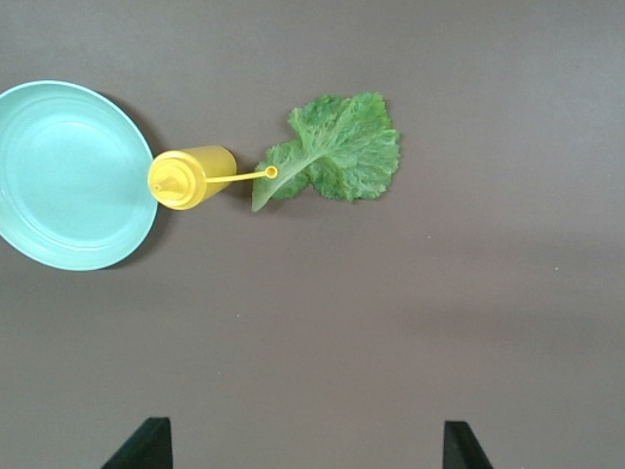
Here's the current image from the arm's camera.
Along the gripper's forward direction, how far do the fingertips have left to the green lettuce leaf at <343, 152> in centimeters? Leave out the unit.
34.0

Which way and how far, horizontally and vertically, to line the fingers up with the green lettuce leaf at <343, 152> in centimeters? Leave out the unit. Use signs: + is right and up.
[+1.5, +13.6]

